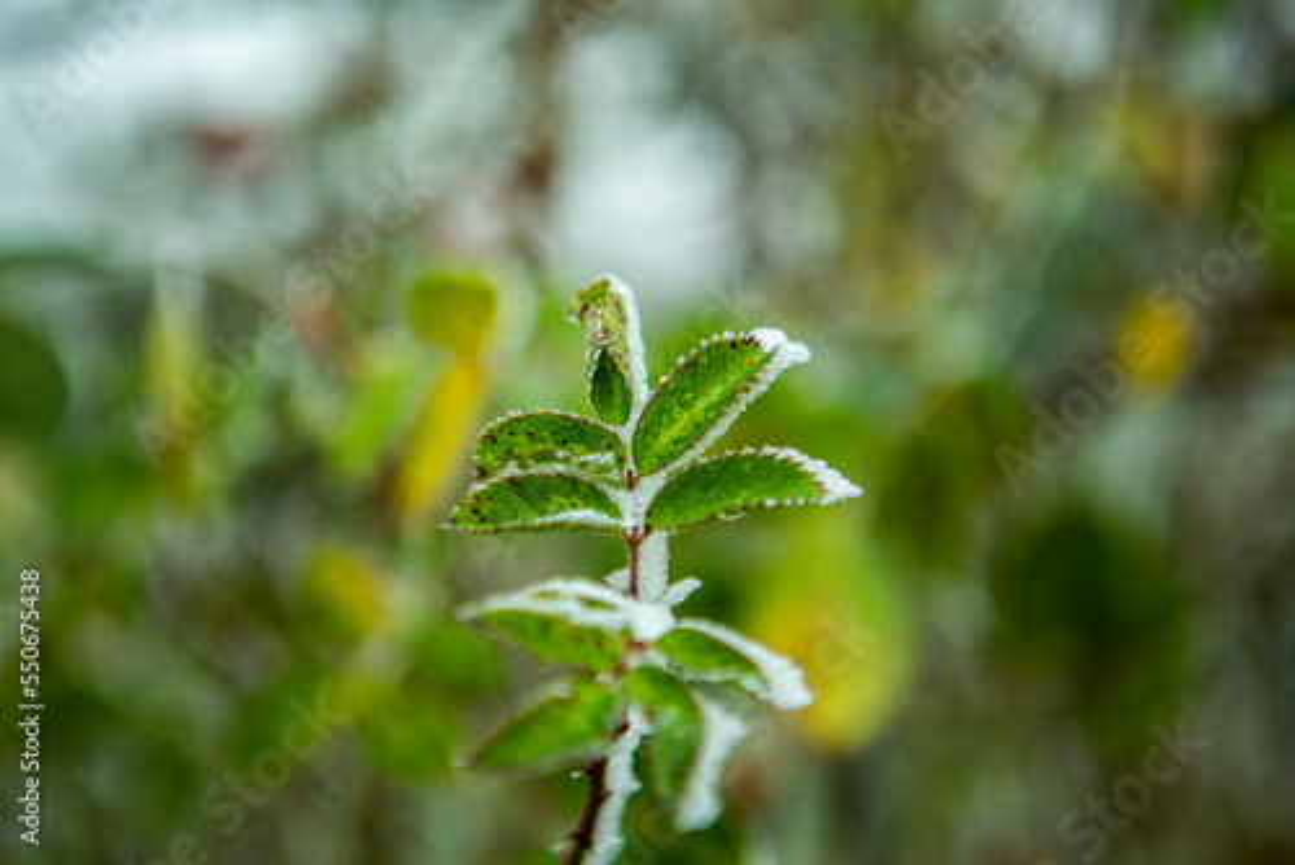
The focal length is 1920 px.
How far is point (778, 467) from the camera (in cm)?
25.2
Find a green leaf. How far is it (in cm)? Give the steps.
Location: (744, 488)
Opposite edges: (648, 508), (858, 488)
Apparent span = √((858 − 648)² + (508 − 488)²) = 211 px
Real span ≈ 2.8 cm
Distance from the camera = focal length × real span / apparent span = 1920 × 2.8 / 211 = 25.5 cm
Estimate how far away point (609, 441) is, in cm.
26.0
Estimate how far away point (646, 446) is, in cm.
26.0
